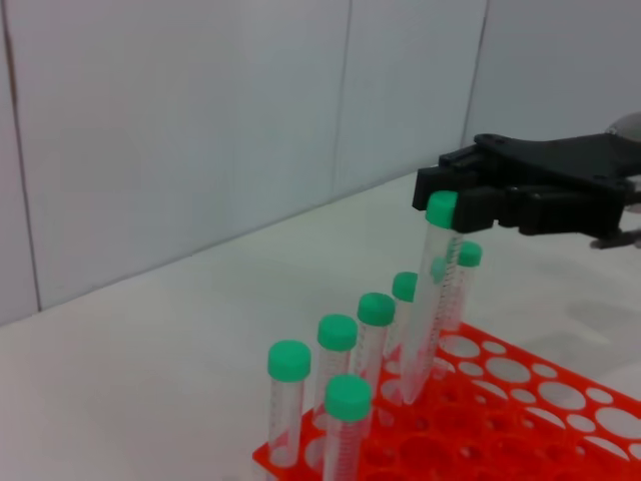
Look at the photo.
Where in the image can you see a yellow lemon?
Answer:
This photo doesn't show any yellow lemon.
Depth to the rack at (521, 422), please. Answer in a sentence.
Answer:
The rack at (521, 422) sits about 36.8 centimetres away.
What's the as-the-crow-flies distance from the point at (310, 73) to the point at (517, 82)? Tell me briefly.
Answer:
Roughly 44.9 centimetres in a straight line.
